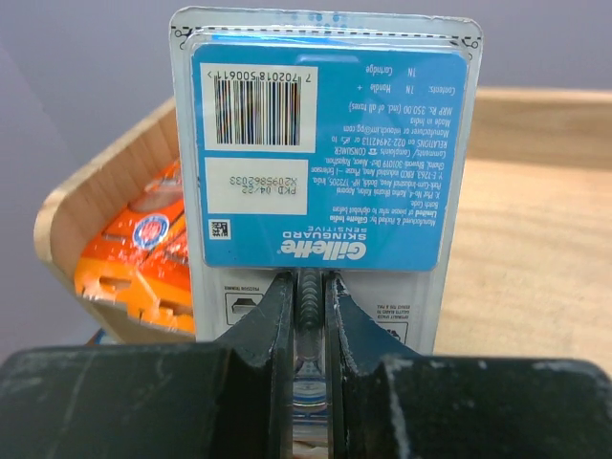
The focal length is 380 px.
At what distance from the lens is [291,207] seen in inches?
4.76

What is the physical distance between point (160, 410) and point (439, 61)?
109mm

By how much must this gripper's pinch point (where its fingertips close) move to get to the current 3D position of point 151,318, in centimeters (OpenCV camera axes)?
(-8.8, 2.8, 5.6)

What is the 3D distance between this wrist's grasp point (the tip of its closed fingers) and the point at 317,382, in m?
0.042

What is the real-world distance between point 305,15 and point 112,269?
19.6 centimetres

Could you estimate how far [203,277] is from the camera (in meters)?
0.144

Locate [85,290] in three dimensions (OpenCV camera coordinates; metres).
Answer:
(-0.144, 0.035, 0.235)

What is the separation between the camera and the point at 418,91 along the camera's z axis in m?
0.108

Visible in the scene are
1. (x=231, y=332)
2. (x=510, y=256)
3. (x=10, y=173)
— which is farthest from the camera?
(x=10, y=173)

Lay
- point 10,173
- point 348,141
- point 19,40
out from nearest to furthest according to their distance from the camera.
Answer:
point 348,141
point 19,40
point 10,173

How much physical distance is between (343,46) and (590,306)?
0.180 m

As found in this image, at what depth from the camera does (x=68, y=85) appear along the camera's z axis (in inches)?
21.48

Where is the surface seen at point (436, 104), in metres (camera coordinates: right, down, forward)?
(0.036, -0.038, 0.109)

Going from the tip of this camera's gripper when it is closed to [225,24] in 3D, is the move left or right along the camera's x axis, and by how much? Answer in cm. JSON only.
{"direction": "left", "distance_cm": 2.4}

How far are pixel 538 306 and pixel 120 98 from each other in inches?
21.78

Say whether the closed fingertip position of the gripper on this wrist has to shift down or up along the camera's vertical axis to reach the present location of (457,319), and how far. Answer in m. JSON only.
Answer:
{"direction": "down", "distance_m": 0.026}

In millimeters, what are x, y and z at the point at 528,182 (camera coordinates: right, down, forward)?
(151, -37, 262)

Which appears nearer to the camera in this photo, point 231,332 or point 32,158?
point 231,332

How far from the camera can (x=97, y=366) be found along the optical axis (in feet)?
0.106

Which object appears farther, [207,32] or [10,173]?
[10,173]

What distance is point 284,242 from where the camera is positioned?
0.126 m

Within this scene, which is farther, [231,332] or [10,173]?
[10,173]

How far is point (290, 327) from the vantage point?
0.100 metres

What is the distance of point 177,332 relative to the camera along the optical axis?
0.196m

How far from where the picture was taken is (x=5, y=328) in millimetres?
620

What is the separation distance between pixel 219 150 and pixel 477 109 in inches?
8.45
